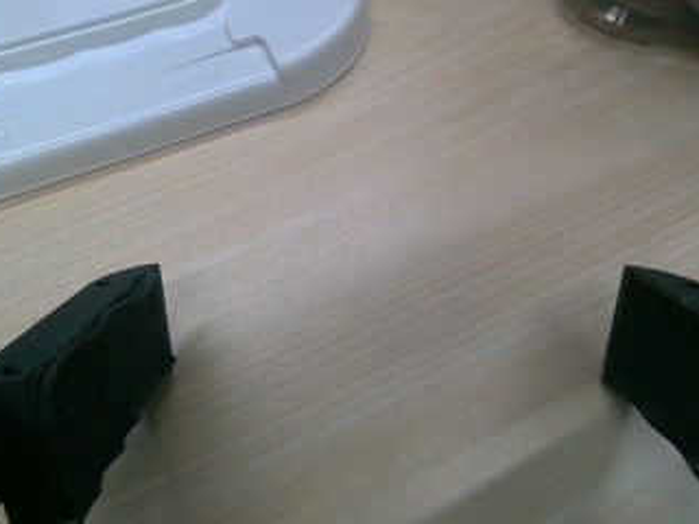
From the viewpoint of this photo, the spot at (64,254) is 11.1 cm away.
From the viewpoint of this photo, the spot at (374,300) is 10.6 cm away.
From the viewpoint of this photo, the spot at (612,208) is 11.7 cm away.
